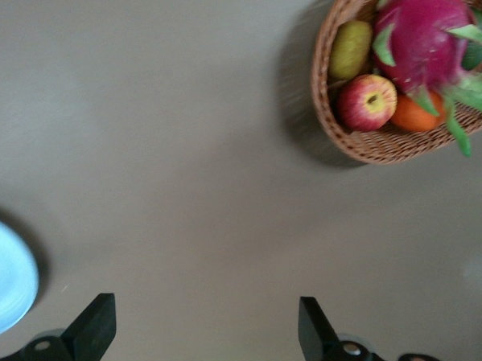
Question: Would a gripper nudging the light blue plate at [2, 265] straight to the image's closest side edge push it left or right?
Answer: left

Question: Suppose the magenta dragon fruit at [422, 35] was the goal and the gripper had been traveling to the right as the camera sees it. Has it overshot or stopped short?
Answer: stopped short

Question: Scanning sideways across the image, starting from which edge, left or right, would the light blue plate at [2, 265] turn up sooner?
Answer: left

